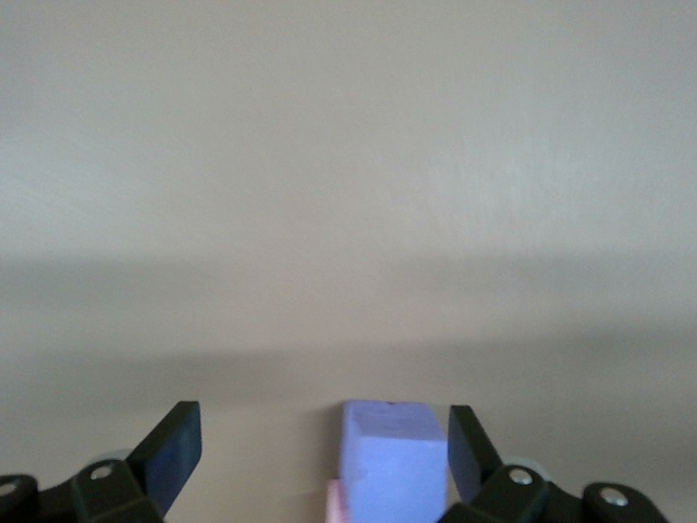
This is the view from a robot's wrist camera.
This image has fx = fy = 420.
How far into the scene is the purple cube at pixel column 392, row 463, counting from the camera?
About 249mm
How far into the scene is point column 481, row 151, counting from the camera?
About 305mm
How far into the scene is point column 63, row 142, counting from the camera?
About 274mm
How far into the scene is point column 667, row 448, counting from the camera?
About 344mm
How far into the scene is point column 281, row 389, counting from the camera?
About 303mm
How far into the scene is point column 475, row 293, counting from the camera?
About 314mm
